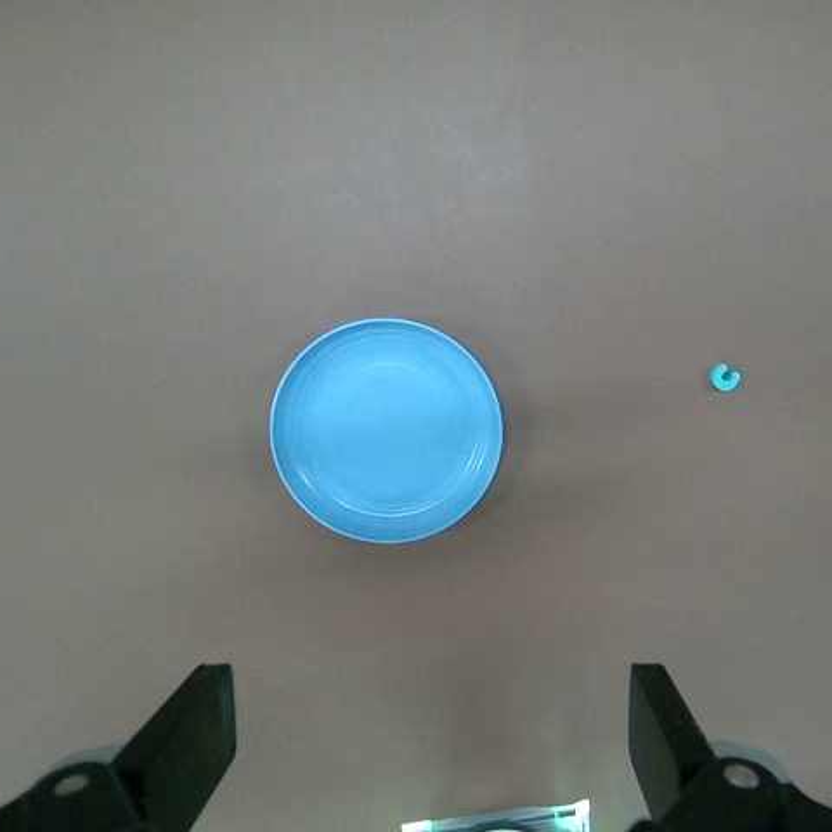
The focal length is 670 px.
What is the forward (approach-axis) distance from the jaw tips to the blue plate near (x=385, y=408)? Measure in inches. 17.1 in.
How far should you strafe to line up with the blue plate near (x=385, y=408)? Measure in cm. Left 7.1 cm.
